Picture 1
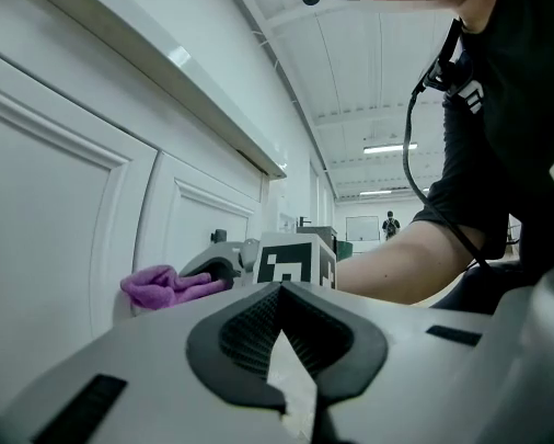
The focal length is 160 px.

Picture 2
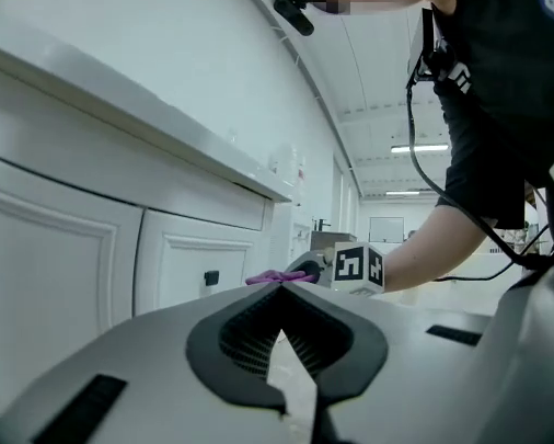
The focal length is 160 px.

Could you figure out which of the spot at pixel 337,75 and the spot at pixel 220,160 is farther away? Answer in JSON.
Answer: {"value": "spot at pixel 337,75"}
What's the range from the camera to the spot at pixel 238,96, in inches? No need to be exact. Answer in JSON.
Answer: {"value_in": 34}
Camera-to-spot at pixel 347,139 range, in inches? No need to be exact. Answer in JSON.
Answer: {"value_in": 124}
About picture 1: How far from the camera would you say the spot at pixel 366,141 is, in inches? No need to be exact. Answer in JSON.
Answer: {"value_in": 125}
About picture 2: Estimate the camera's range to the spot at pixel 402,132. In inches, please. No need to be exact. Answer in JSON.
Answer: {"value_in": 98}
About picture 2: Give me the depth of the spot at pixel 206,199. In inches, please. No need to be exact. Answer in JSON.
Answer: {"value_in": 12}
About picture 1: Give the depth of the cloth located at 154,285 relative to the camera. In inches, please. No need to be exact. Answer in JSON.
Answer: {"value_in": 6}
